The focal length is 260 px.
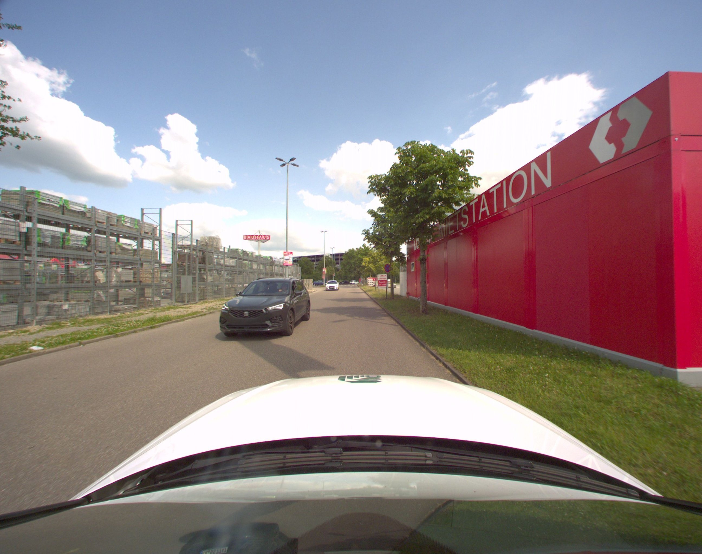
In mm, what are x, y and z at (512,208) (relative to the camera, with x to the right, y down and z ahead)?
(3618, -1521, 6061)

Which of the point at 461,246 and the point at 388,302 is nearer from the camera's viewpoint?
the point at 461,246

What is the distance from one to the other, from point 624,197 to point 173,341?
9.55 m

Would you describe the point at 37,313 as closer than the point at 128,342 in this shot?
No

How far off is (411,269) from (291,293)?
9.74m

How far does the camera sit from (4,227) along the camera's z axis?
8089 millimetres

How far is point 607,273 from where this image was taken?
12.5 feet

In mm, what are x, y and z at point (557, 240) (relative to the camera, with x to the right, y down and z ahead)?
(3659, -635, 4767)

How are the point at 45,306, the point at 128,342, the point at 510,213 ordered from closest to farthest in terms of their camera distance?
the point at 510,213
the point at 128,342
the point at 45,306

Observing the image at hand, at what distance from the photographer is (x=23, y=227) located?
338 inches

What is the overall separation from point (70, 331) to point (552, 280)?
42.0ft

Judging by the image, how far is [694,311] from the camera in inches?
122

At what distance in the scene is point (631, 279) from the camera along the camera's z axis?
3.51m

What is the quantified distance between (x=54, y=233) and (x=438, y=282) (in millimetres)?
14287

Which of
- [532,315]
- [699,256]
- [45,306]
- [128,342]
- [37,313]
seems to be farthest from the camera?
[45,306]

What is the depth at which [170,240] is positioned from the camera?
14702 millimetres

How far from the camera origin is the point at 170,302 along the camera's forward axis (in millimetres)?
14740

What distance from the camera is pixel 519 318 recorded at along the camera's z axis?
5.85 m

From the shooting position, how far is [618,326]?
366 cm

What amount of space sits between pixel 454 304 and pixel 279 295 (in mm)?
6094

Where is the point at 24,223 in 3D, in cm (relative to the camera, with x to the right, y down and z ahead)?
(-1090, -170, 863)

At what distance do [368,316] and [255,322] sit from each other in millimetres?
5149

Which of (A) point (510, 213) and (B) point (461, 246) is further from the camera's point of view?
(B) point (461, 246)
